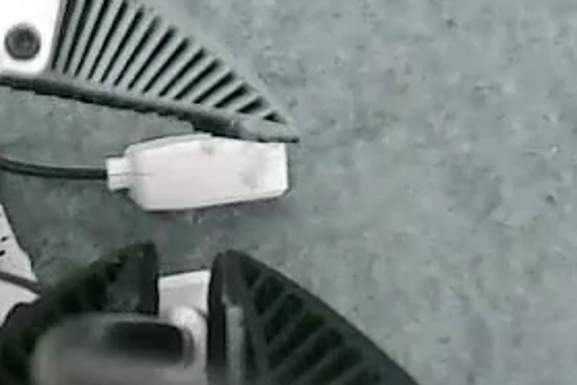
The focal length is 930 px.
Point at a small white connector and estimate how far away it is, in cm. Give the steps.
Pixel: (180, 170)
Opposite edges: (108, 180), (287, 162)
Size in pixels = √((287 − 108)² + (180 − 162)²) = 180 px
Actual size ≈ 5.8 cm
Distance from the camera = focal length × actual size ÷ size in pixels = 930 × 5.8 ÷ 180 = 30.0 cm
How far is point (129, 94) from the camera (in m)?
0.159
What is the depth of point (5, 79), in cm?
14.1
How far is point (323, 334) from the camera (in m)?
0.110
